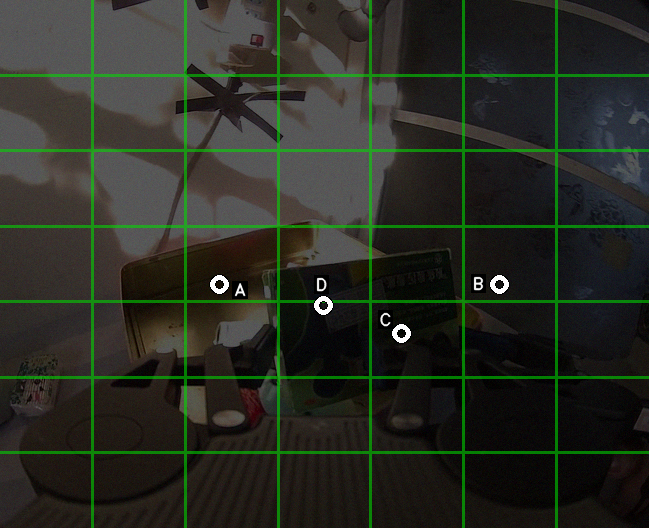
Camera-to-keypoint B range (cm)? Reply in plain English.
Maybe 49.1 cm.

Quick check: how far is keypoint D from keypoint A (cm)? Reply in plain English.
Close to 30.5 cm.

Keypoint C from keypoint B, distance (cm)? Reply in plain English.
I'd say 44.2 cm.

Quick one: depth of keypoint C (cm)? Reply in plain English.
Roughly 15.9 cm.

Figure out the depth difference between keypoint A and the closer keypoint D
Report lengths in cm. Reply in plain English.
27.0 cm farther.

